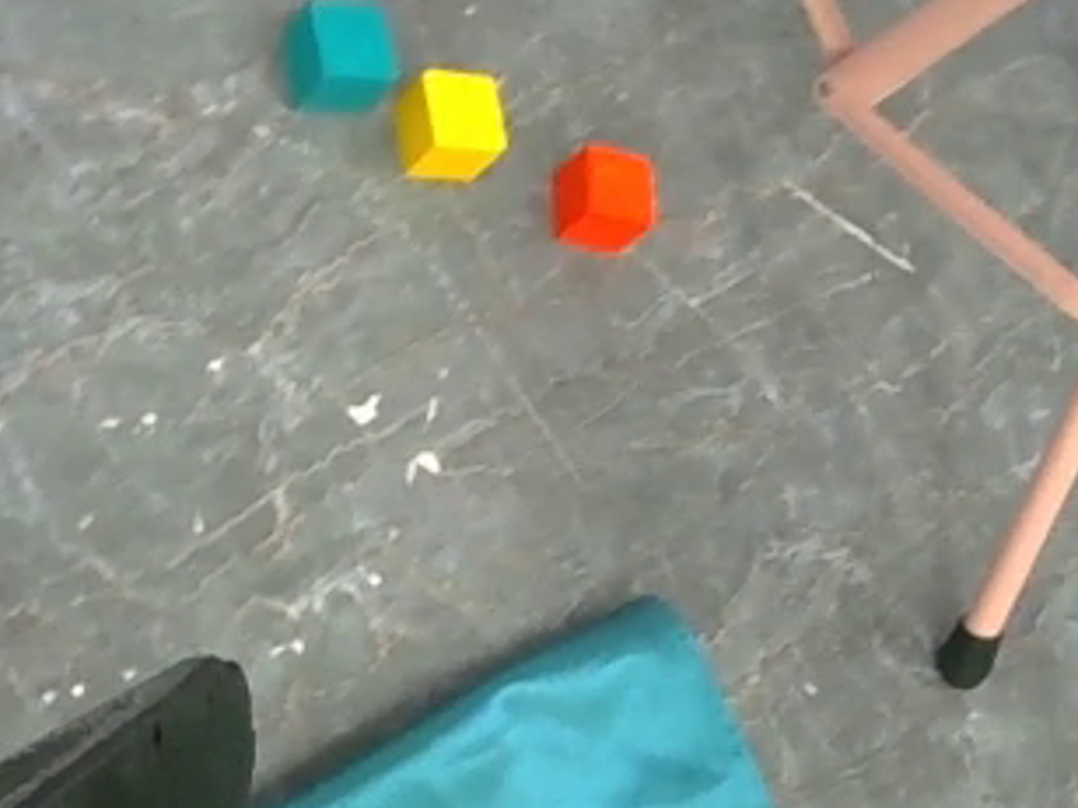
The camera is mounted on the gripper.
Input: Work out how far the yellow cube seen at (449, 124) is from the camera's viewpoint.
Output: The yellow cube seen at (449, 124) lies at roughly 0.470m from the camera.
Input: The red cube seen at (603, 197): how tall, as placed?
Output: In this pose, the height of the red cube seen at (603, 197) is 0.026m.
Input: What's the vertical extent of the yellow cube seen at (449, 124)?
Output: The yellow cube seen at (449, 124) rises 0.026m from the work surface.
